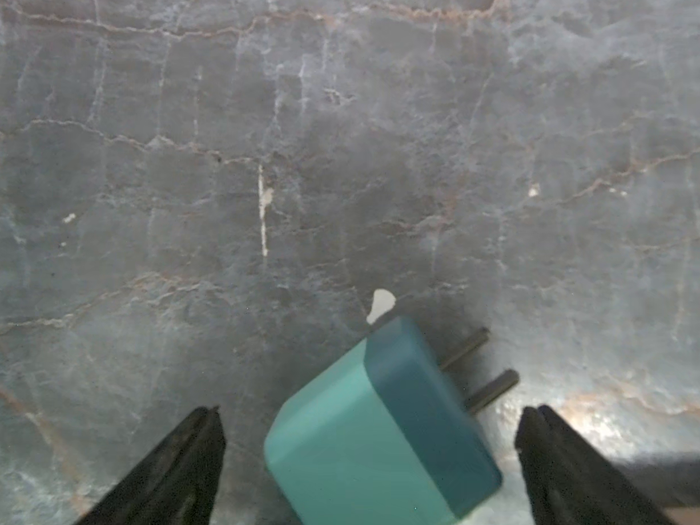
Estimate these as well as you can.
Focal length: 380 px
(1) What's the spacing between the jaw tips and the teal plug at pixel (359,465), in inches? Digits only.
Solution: 0.3
